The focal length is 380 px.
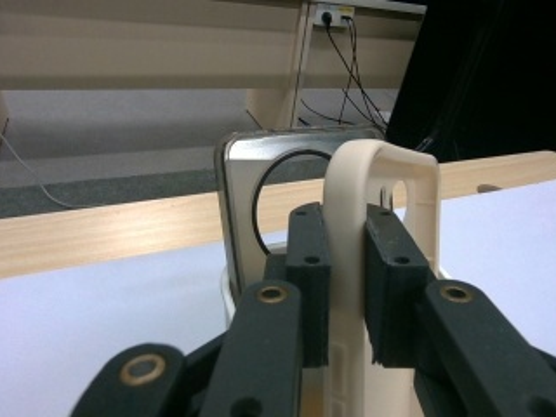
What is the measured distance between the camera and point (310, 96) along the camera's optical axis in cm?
208.1

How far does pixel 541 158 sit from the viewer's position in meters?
0.568

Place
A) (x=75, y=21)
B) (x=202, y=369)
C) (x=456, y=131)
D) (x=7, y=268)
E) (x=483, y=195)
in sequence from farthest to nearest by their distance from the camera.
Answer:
(x=456, y=131), (x=75, y=21), (x=483, y=195), (x=7, y=268), (x=202, y=369)

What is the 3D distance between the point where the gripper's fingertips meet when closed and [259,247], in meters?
0.044

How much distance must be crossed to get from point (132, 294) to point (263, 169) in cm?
16.2

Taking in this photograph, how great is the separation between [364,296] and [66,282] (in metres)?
0.238

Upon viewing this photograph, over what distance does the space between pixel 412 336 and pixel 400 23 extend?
5.837ft

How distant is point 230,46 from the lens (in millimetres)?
1453

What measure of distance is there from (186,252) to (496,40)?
133.4cm

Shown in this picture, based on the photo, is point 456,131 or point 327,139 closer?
point 327,139

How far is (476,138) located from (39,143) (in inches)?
70.10

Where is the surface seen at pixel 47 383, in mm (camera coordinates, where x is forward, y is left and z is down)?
(208, 121, 92)

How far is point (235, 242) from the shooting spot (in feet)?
0.466

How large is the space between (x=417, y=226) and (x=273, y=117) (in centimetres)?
171.9

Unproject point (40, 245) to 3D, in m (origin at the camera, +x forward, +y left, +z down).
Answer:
(0.318, 0.189, 0.030)

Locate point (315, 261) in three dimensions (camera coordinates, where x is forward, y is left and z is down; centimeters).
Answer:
(8.2, -0.8, 1.1)

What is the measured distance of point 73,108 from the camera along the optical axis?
1.973 meters

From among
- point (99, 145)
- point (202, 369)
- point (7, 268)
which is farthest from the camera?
point (99, 145)

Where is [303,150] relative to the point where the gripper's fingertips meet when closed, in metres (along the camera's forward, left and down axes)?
(0.047, 0.008, -0.032)

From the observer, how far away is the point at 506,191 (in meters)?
0.428

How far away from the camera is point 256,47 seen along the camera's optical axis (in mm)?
1484

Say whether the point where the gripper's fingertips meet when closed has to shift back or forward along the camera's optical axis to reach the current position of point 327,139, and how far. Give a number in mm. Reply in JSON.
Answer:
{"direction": "forward", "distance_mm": 52}

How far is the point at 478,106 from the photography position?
1313 mm

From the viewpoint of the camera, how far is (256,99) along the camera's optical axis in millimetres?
2030

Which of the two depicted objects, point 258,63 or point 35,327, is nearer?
point 35,327

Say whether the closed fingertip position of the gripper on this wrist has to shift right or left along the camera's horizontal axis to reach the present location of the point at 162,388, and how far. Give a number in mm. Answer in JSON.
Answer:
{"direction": "left", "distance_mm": 35}

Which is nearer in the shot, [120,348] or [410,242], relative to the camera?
[410,242]
